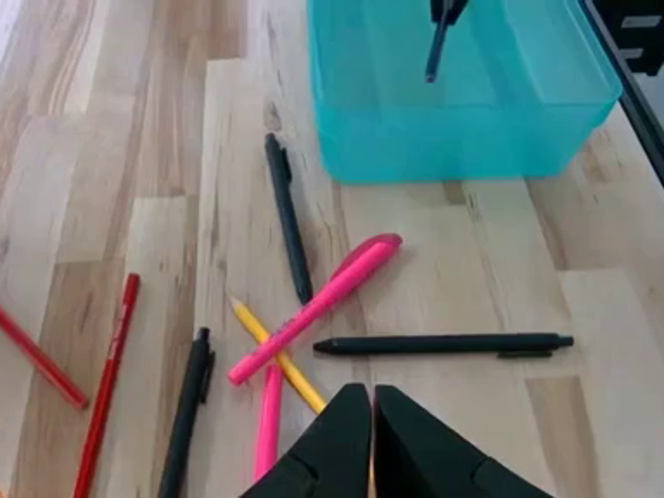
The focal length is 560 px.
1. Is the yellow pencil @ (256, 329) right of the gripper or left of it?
Left
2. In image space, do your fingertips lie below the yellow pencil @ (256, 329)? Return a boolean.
True
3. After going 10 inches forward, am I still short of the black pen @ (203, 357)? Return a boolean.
False
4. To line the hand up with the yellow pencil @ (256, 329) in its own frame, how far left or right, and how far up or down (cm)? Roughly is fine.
5 centimetres left and 6 centimetres down
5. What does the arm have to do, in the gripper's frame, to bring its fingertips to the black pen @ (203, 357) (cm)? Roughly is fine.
8 centimetres left, 7 centimetres down and 19 centimetres forward
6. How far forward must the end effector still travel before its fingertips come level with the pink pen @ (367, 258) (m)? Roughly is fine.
Approximately 0.23 metres
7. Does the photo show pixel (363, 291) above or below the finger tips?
Above
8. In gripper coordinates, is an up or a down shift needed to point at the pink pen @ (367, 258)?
Down
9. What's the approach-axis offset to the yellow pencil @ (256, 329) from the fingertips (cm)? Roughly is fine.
Approximately 20 centimetres
